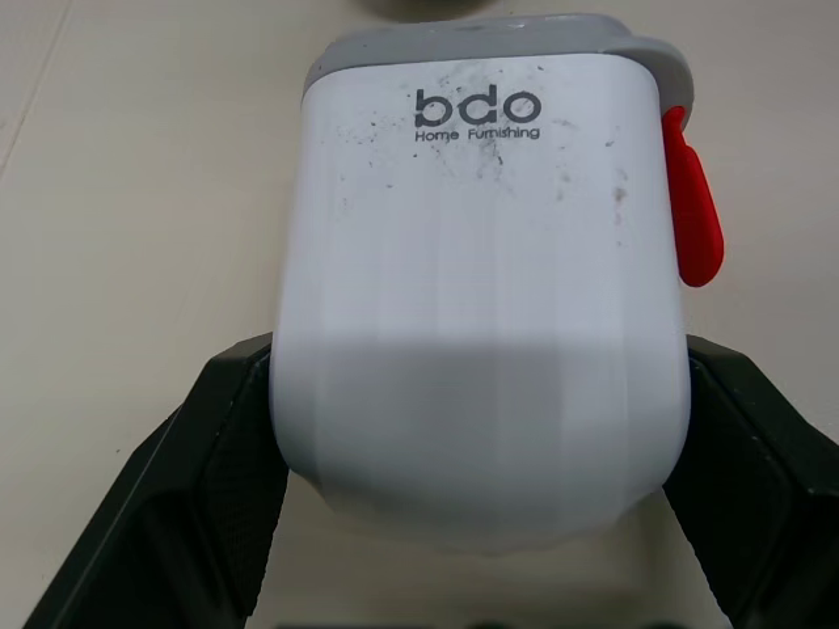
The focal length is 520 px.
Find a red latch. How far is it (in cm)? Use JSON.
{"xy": [700, 248], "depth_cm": 8.7}
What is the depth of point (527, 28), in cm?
8.2
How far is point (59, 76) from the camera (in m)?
0.181
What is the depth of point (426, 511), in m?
0.068
